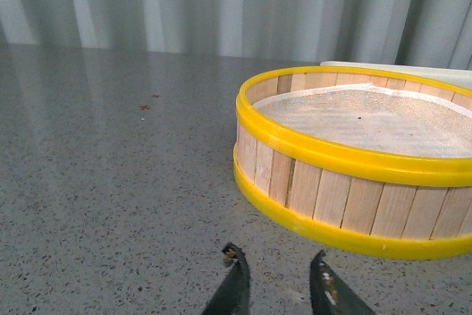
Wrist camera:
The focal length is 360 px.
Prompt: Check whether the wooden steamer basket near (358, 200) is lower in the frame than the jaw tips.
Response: no

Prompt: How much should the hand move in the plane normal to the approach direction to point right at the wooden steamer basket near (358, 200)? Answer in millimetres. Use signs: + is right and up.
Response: 57, -36

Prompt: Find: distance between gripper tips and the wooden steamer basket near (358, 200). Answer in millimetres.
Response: 120

